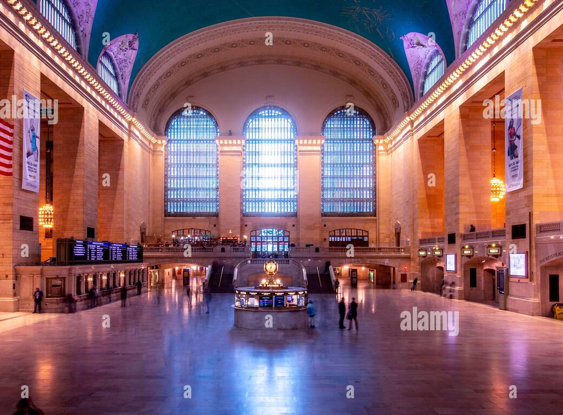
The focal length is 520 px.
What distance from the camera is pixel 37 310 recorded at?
20153mm

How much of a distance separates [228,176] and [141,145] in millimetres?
8496

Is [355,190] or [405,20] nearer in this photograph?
[405,20]

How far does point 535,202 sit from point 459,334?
782cm

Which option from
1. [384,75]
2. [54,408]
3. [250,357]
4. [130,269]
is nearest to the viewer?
[54,408]

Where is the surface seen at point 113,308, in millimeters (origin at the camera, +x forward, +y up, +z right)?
(22800, -4484, -7446)

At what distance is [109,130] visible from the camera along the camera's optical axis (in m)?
33.7

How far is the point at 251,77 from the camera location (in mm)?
47038

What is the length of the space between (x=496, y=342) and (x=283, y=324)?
5.97 m

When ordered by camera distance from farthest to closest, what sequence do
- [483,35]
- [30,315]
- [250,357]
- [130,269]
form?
[130,269] > [483,35] > [30,315] > [250,357]

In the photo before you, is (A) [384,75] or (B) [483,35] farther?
(A) [384,75]

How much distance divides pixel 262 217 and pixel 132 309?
84.6ft

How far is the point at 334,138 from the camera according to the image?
48.3 meters

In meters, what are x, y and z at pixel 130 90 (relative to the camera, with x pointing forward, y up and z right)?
(37.38, 8.46, -10.99)

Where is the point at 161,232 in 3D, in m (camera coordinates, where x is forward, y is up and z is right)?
(47.02, -2.30, -10.92)

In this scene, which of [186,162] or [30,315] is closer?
[30,315]

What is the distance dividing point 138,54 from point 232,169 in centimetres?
1442

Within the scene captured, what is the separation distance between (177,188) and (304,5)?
66.0 ft

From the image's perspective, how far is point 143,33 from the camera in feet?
113

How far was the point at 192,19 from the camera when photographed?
3701cm

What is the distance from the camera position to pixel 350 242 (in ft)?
155

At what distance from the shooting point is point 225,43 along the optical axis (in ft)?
139

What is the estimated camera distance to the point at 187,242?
4564 centimetres
